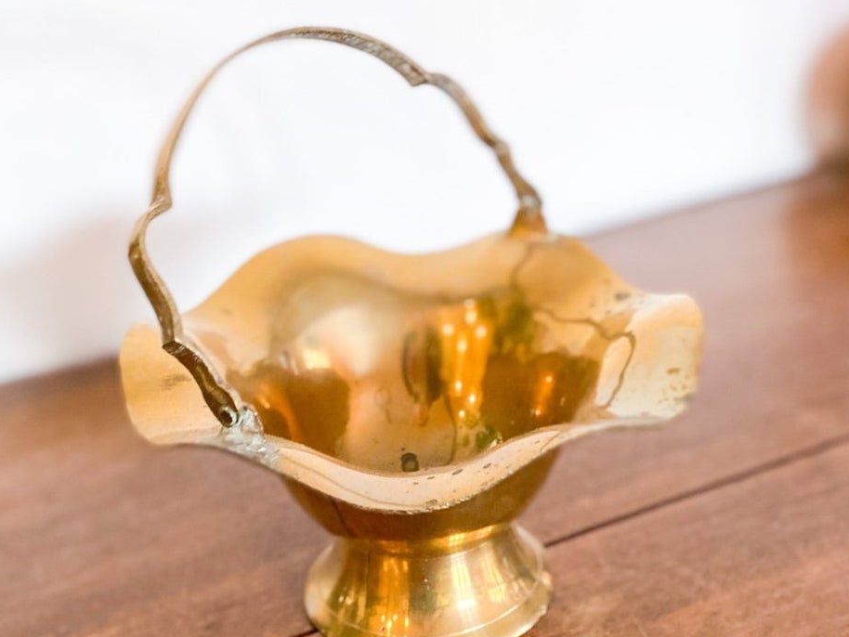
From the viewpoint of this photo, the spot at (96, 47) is 49.0cm away.
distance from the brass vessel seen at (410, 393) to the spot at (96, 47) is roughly 12.9cm
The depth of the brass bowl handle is 36.4cm.
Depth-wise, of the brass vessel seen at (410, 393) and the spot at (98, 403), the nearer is the brass vessel seen at (410, 393).
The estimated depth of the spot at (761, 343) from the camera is 51.4cm.
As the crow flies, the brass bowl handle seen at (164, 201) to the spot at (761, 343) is 20.1cm.
